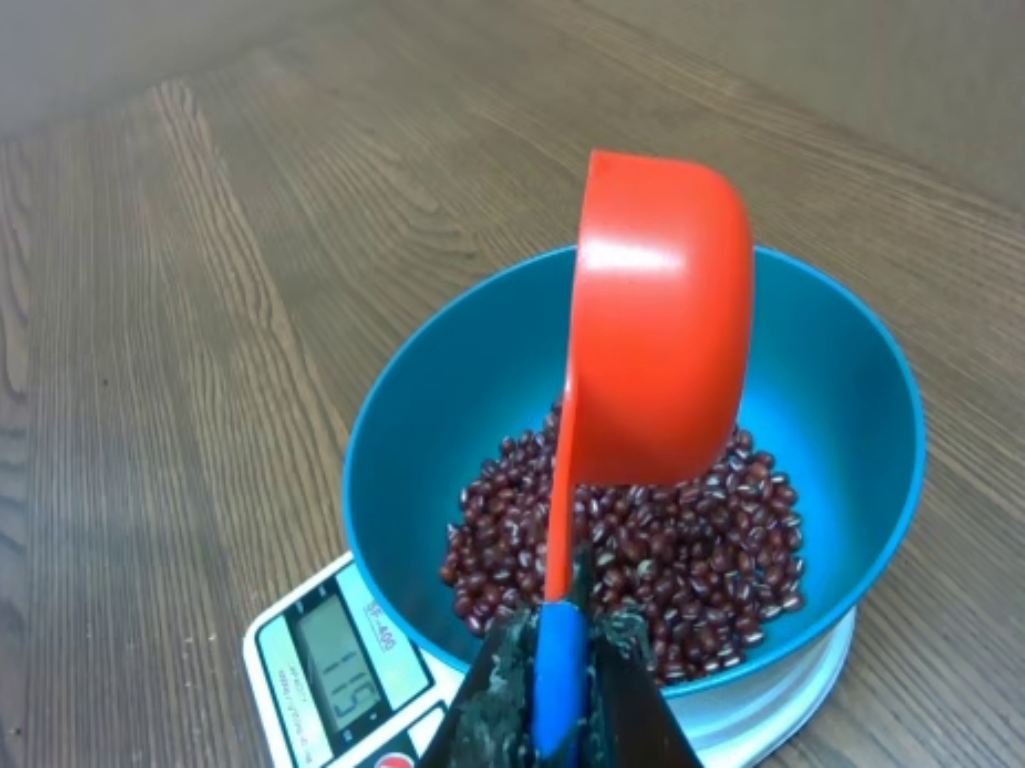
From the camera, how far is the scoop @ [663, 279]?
11.0 centimeters
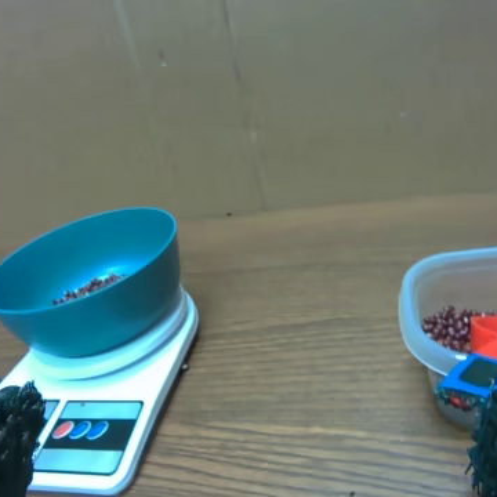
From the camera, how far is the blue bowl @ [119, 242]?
46.2 centimeters
